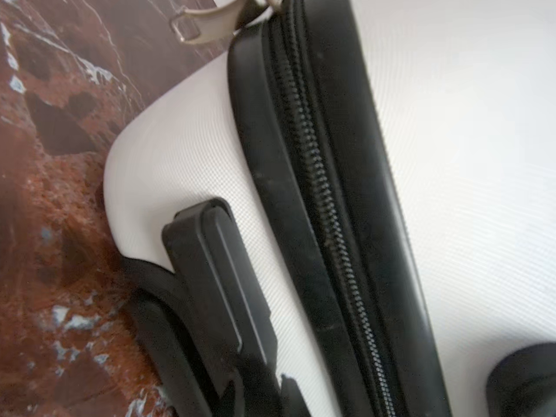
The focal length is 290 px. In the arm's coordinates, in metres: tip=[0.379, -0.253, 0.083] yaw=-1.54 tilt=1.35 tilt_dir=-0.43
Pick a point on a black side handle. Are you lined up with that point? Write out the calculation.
Black side handle: pixel (208, 262)
Going straight down, the gripper lands at: (103, 410)
Offset right in the picture ≈ -0.033 m (measured parallel to the ground, though from here the point appears right of the landing spot)
Offset up in the picture ≈ 0.030 m
Picture right, in the arm's axes = (cos(yaw), sin(yaw)) = (cos(-1.54), sin(-1.54)) = (0.031, -1.000)
Picture up, in the arm's axes = (-sin(yaw), cos(yaw)) = (1.000, 0.031)
Move = offset right · picture right + offset up · picture up = -0.033 · (0.031, -1.000) + 0.030 · (1.000, 0.031) = (0.029, 0.034) m
Goal = tip + move = (0.379, -0.253) + (0.029, 0.034) = (0.408, -0.219) m
Length of the move = √(0.029² + 0.034²) = 0.045 m
Lined up (within 0.02 m)? 0.045 ≥ 0.02, so no
